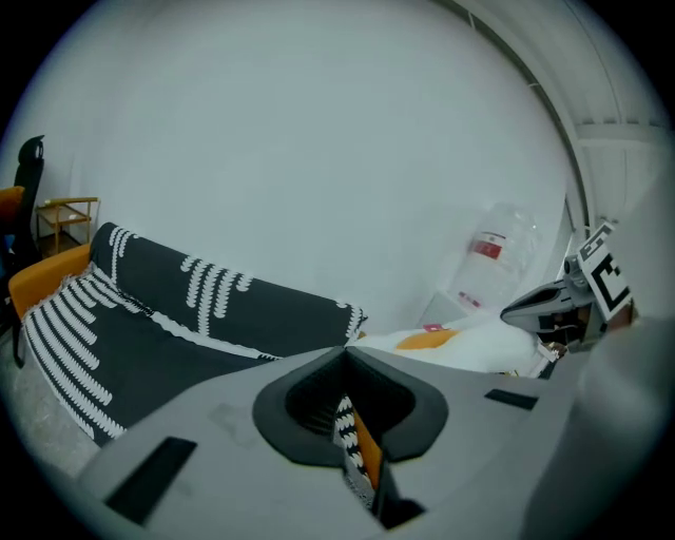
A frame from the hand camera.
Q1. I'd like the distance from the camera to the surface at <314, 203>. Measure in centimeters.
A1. I'd estimate 51.9 centimeters.

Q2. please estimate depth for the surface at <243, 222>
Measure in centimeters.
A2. The depth is 50.8 centimeters.

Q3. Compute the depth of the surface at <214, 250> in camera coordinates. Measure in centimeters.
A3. I'd say 52.5 centimeters.

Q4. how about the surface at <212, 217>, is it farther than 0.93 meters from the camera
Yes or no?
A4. no

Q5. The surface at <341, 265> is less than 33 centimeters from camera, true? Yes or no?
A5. no

